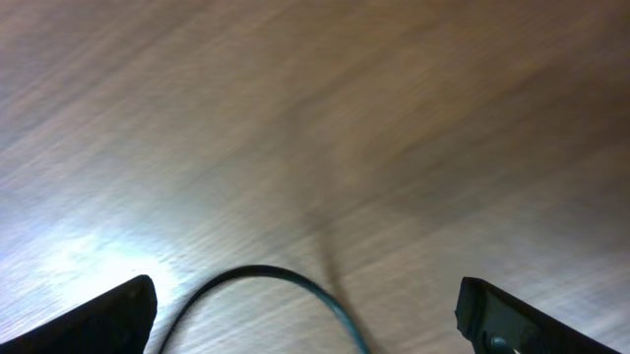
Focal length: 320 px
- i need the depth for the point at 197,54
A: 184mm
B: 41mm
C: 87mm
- A
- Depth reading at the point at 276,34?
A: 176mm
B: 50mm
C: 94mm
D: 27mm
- A
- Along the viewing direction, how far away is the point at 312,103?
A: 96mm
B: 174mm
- B
